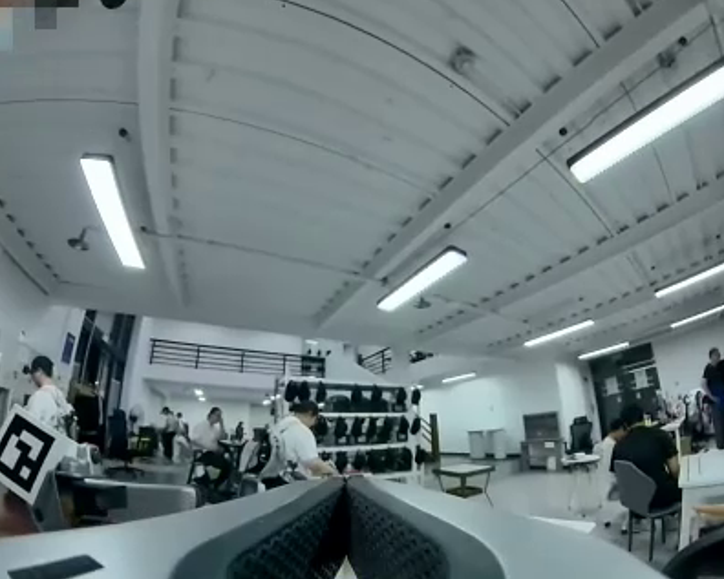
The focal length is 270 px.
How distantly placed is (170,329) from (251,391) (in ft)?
6.77

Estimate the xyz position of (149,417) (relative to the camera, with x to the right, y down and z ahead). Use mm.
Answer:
(-4584, 2560, 4575)

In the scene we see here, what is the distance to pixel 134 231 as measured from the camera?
1756mm

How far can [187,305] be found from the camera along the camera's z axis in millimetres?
3448

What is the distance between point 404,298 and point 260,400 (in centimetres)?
397.6

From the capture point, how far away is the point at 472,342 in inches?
203.33

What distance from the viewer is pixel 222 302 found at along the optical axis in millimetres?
3639

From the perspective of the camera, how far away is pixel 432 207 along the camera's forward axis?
2178 millimetres

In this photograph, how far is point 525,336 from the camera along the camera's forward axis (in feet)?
15.40

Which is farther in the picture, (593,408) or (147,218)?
(593,408)

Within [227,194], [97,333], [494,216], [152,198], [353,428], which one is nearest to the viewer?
[152,198]

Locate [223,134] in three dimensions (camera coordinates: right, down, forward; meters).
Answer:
(-0.851, -1.012, 1.584)

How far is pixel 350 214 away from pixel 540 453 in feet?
18.63

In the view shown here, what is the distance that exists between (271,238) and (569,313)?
4.81m

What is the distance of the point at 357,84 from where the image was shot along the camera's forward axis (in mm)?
1410

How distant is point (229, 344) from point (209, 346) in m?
0.40

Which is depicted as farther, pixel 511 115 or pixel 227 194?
pixel 227 194

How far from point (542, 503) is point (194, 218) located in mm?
5323

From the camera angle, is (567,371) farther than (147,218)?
Yes

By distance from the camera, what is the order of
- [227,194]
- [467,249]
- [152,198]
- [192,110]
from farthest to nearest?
[467,249], [227,194], [152,198], [192,110]

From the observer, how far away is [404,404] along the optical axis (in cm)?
371.1

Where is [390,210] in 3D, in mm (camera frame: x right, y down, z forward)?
(234, -658, 2313)

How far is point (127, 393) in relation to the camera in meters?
4.54
